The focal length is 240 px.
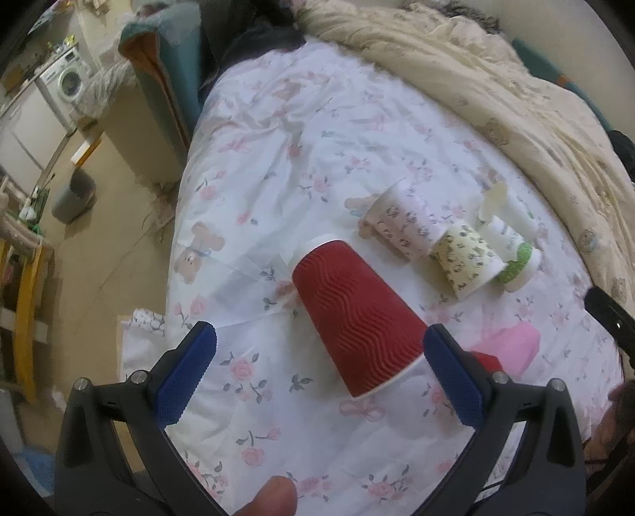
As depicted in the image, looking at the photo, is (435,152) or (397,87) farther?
(397,87)

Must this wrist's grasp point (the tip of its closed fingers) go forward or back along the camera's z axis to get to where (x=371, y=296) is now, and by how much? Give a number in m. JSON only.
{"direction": "forward", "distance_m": 0.043}

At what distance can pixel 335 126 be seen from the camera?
13.01 inches

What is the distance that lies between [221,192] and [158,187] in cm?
77.8

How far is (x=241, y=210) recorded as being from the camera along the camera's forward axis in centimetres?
24.8

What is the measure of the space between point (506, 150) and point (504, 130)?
3.9 cm

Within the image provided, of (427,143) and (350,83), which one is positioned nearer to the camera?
(427,143)

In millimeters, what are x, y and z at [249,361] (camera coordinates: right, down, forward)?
(-63, 96, 200)

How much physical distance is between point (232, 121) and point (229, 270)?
242mm

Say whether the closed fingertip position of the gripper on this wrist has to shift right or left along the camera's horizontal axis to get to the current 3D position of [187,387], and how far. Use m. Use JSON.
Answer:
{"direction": "left", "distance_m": 0.051}

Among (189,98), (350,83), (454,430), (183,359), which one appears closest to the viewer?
(183,359)

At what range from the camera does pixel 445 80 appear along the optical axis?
0.355 m

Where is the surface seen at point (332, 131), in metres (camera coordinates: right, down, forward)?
(0.019, -0.180, 0.325)

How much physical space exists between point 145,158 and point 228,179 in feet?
1.994

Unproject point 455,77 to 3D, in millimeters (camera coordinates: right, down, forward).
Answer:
(279, -363, 343)

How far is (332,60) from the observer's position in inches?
17.41

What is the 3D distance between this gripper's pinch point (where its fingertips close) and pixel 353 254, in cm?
8.7

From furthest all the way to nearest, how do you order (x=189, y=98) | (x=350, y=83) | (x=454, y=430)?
(x=350, y=83) > (x=189, y=98) > (x=454, y=430)

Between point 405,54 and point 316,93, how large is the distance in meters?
0.259

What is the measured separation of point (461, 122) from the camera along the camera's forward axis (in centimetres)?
37.9

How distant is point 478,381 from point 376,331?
96mm

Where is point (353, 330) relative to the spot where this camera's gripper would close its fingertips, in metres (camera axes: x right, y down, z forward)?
(0.024, 0.018, 0.032)

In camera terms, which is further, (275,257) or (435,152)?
(435,152)

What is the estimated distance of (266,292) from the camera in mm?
232

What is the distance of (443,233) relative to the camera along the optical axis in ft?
0.722

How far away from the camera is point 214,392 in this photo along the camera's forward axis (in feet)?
0.581

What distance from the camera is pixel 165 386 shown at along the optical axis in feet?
0.202
